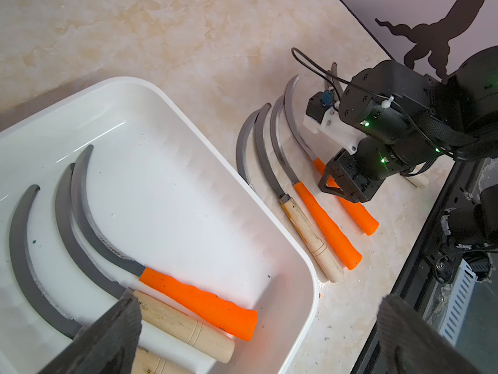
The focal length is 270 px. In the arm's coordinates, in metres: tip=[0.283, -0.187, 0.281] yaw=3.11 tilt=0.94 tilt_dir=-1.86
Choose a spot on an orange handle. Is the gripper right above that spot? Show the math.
Orange handle: pixel (197, 300)
Going straight down, the gripper lands at: (185, 298)
Gap right in the picture ≈ 0.013 m
Gap up in the picture ≈ -0.002 m
Picture right, in the arm's axes = (cos(yaw), sin(yaw)) = (cos(3.11), sin(3.11)) = (-1.000, 0.032)
Picture up, in the arm's axes = (-sin(yaw), cos(yaw)) = (-0.032, -1.000)
Move = gap right × picture right + gap up × picture up = 0.013 × (-1.000, 0.032) + (-0.002) × (-0.032, -1.000) = (-0.013, 0.002) m
Goal = tip + move = (0.283, -0.187) + (-0.013, 0.002) = (0.270, -0.185) m
Length of the move = √((-0.013)² + 0.002²) = 0.013 m
Lined up (within 0.02 m)? 0.013 < 0.02, so yes
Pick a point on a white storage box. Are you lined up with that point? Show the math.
White storage box: pixel (301, 276)
Going straight down, the gripper lands at: (185, 298)
Gap right in the picture ≈ 0.133 m
Gap up in the picture ≈ 0.023 m
Picture right, in the arm's axes = (cos(yaw), sin(yaw)) = (cos(3.11), sin(3.11)) = (-1.000, 0.032)
Picture up, in the arm's axes = (-sin(yaw), cos(yaw)) = (-0.032, -1.000)
Move = gap right × picture right + gap up × picture up = 0.133 × (-1.000, 0.032) + 0.023 × (-0.032, -1.000) = (-0.134, -0.019) m
Goal = tip + move = (0.283, -0.187) + (-0.134, -0.019) = (0.149, -0.206) m
Length of the move = √((-0.134)² + (-0.019)²) = 0.135 m
Lined up (within 0.02 m)? 0.135 ≥ 0.02, so no
